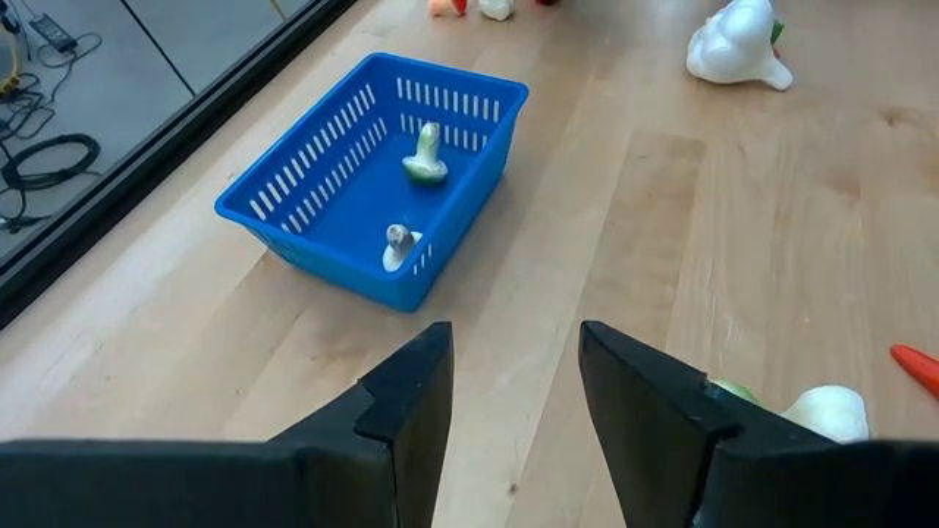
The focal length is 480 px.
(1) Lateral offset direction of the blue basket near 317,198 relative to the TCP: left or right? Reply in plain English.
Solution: From the hand's current position, the blue basket near 317,198 is to the left.
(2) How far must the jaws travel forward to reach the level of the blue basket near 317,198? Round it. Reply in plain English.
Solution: Along where the gripper points, the separation between its tips and the blue basket near 317,198 is 19 cm.
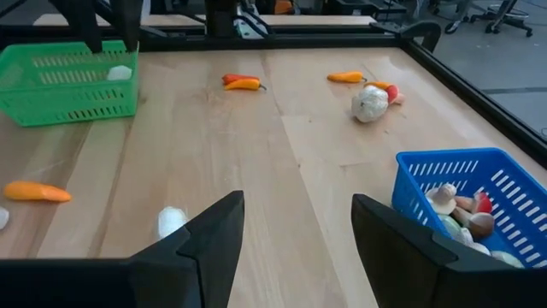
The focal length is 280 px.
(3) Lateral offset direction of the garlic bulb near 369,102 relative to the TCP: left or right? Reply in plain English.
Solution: From the hand's current position, the garlic bulb near 369,102 is to the right.
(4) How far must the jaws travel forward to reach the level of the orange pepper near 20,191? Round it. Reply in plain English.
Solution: Along where the gripper points, the separation between its tips and the orange pepper near 20,191 is 12 cm.
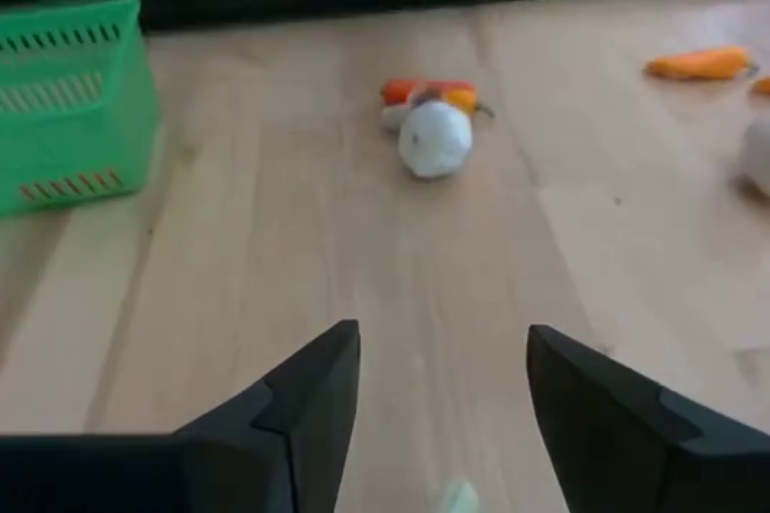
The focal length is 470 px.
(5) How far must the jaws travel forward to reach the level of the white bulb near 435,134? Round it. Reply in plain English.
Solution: Along where the gripper points, the separation between its tips and the white bulb near 435,134 is 13 cm.
